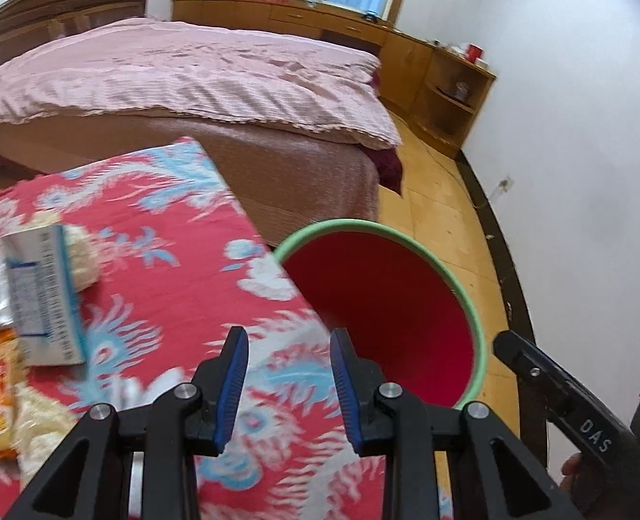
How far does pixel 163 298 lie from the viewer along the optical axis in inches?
7.63

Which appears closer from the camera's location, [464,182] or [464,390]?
[464,390]

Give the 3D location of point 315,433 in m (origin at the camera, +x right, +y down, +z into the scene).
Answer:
(0.000, 0.108, 0.161)

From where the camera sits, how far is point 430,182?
1.725m

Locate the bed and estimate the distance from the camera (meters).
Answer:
(181, 81), 0.632 meters

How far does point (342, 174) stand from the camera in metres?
0.667

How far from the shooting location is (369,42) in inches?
86.64

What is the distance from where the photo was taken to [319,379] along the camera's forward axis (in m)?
0.187

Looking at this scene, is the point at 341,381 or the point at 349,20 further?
the point at 349,20

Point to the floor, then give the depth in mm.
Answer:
(439,191), 1669 mm

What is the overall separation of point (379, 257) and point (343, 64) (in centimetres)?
118.3

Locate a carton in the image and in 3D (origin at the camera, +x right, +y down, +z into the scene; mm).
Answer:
(42, 292), at (-165, 20, 117)

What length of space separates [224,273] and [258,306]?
40 millimetres

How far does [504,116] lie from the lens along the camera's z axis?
1462 millimetres

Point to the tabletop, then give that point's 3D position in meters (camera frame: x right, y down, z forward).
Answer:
(181, 249), at (-0.115, -0.009, 0.228)

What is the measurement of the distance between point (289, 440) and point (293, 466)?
0.017m

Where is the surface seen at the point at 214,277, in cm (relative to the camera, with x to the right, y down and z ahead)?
(-8.2, 1.4, 21.9)

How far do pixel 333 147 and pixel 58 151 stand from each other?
932 mm

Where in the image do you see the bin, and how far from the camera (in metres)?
[476, 322], 0.287 metres

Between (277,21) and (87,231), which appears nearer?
(87,231)

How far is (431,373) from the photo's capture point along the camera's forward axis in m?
0.338

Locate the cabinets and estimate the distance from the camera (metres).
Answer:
(430, 66), 1.981 metres

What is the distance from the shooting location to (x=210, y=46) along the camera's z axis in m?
1.075
